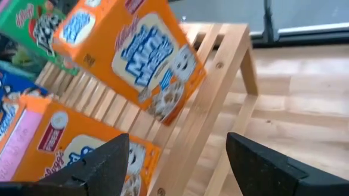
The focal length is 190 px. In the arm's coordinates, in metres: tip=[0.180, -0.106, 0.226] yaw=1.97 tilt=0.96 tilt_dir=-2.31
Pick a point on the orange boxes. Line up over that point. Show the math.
Orange boxes: at (134, 53)
Spot straight below the gripper: (250, 183)
Gap right in the picture ~ -0.024 m
Gap up in the picture ~ 0.060 m
Picture right, in the arm's axes = (cos(yaw), sin(yaw)) = (cos(1.97), sin(1.97)) = (-0.389, 0.921)
Picture up, in the arm's axes = (-sin(yaw), cos(yaw)) = (-0.921, -0.389)
Move = gap right * picture right + gap up * picture up = -0.024 * (-0.389, 0.921) + 0.060 * (-0.921, -0.389) = (-0.046, -0.045) m
New position = tip + move = (0.180, -0.106) + (-0.046, -0.045) = (0.134, -0.151) m
Length of the move = sqrt((-0.046)**2 + (-0.045)**2) = 0.064 m
Already lined up (within 0.02 m)? 0.064 >= 0.02, so no
